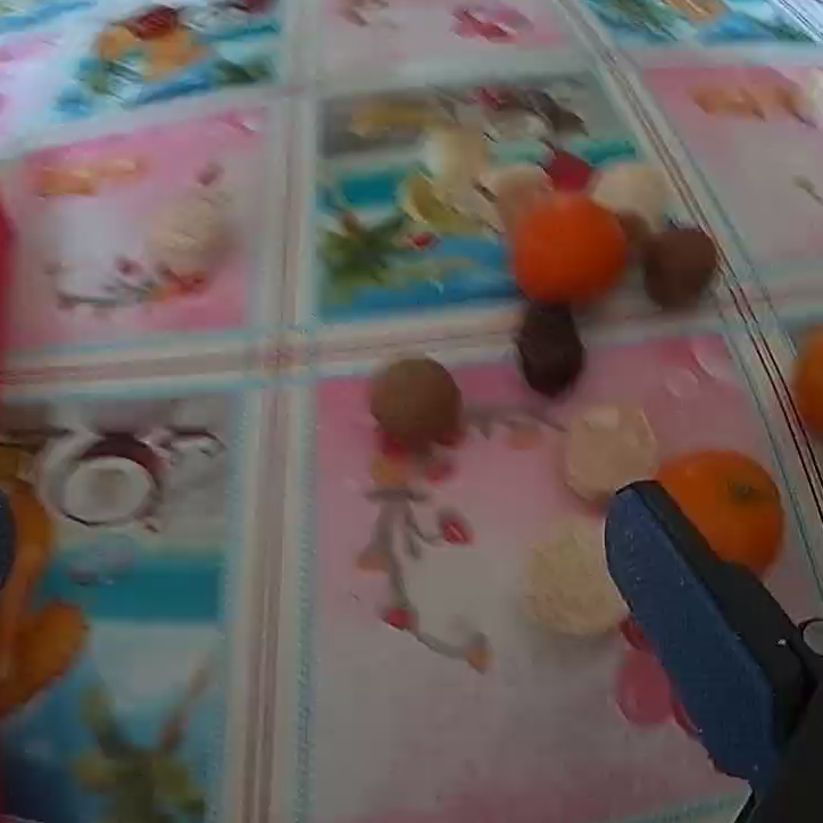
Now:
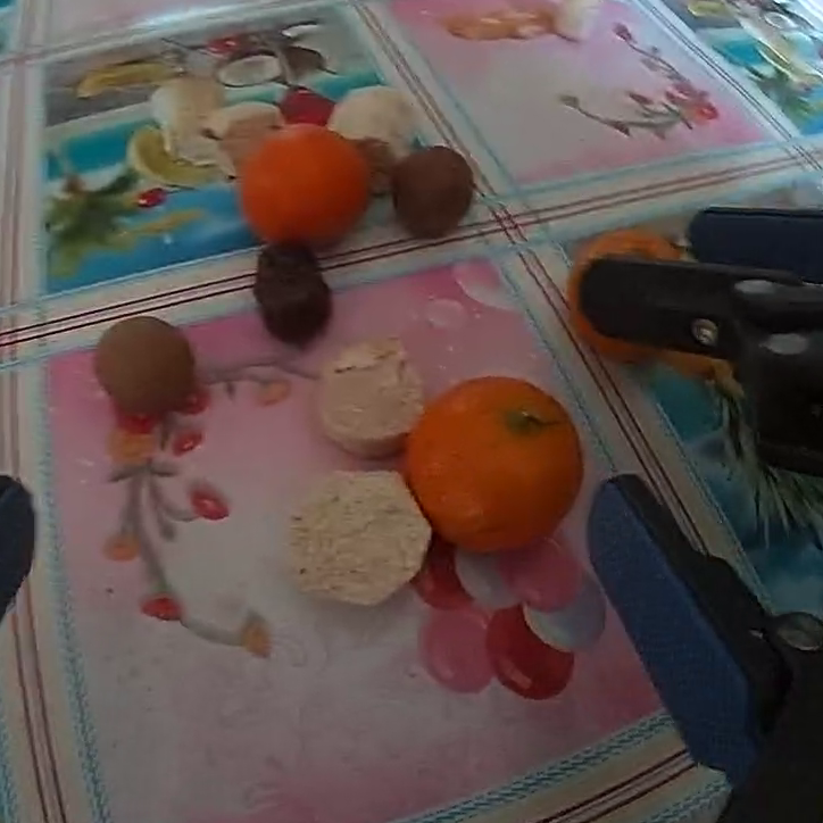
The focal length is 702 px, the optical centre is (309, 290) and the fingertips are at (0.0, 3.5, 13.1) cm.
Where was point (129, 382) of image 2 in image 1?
[401, 415]
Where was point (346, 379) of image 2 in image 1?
[591, 434]
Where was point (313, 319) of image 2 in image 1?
[565, 375]
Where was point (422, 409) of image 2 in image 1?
[655, 470]
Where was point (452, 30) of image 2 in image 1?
[700, 102]
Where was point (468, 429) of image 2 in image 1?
[694, 493]
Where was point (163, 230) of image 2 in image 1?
[432, 274]
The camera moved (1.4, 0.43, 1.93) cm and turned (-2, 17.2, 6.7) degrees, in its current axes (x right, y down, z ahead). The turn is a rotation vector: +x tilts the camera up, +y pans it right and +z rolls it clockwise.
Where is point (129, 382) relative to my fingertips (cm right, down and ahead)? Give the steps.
Same point in image 1: (401, 415)
Lens distortion: too large to triangulate
Depth ≈ 15.1 cm
Right of the camera = (x - centre x) · depth / focal length = (129 - 309) · 15.1 / 702 = -3.9 cm
Down from the camera = (y - centre y) · depth / focal length = (382 - 290) · 15.1 / 702 = 2.0 cm
Offset = (right, down, depth) - fingertips = (-3.9, 2.0, 15.1) - (0.0, 3.5, 13.1) = (-3.9, -1.5, 2.0) cm
Is that point where the fingertips would close? no
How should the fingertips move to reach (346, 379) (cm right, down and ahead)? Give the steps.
Same point in image 1: (591, 434)
Lens distortion: too large to triangulate
Depth ≈ 15.5 cm
Right of the camera = (x - centre x) · depth / focal length = (346 - 309) · 15.5 / 702 = 0.8 cm
Down from the camera = (y - centre y) · depth / focal length = (379 - 290) · 15.5 / 702 = 2.0 cm
Offset = (right, down, depth) - fingertips = (0.8, 2.0, 15.5) - (0.0, 3.5, 13.1) = (0.8, -1.5, 2.4) cm
Is that point where the fingertips would close? no
